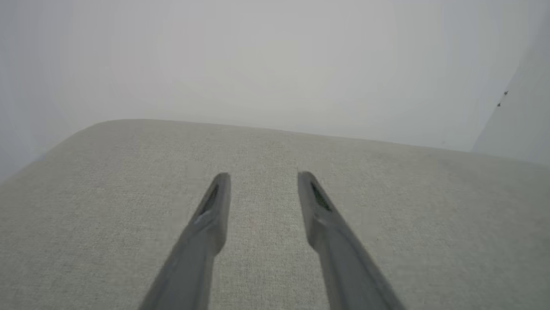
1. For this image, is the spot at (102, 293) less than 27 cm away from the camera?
yes
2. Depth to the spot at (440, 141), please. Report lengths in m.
about 0.753 m
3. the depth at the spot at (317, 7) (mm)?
about 532 mm
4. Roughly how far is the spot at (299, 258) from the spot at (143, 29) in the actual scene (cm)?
about 58.3 cm
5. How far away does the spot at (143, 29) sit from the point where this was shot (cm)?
about 52.8 cm
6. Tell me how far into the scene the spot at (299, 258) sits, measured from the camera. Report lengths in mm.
about 239 mm
